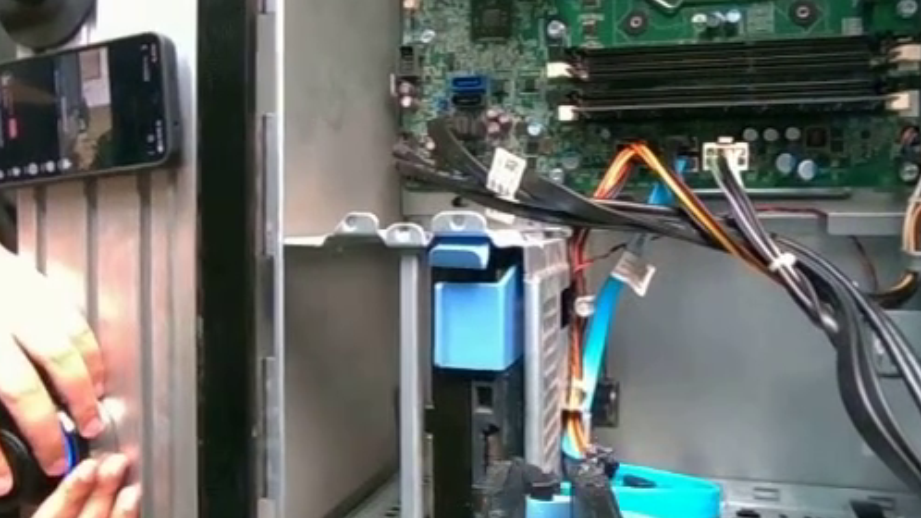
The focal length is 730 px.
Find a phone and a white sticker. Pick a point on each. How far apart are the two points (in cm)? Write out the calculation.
Phone: pixel (87, 111), depth ≈ 43.7 cm
White sticker: pixel (507, 171), depth ≈ 29.3 cm
Offset across the image ≈ 25.5 cm
Depth offset = 43.7 − 29.3 = 14.4 cm
Total distance = √(offset across the image² + depth offset²) = √(25.5² + 14.4²) = 29.3 cm
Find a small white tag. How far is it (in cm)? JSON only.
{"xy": [635, 272], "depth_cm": 31.2}
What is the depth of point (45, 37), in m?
0.45
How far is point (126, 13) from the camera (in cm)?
44.3
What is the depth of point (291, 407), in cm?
27.9
